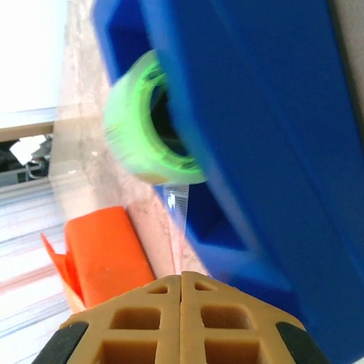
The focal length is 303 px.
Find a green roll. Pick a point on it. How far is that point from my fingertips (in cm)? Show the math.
Where the fingertips would meet: at (183, 287), depth ≈ 9.4 cm
Green roll: at (148, 126), depth ≈ 8.3 cm
Forward = object depth - fingertip depth = 8.3 - 9.4 = -1.1 cm
Right of the fingertips ≈ -1.0 cm
Down from the fingertips ≈ -4.8 cm
Distance = √(forward² + right² + down²) = √((-1.1)² + (-1.0)² + (-4.8)²) = 5.0 cm
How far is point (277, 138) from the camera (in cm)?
8.5
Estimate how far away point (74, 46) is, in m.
0.38
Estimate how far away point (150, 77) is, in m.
0.08
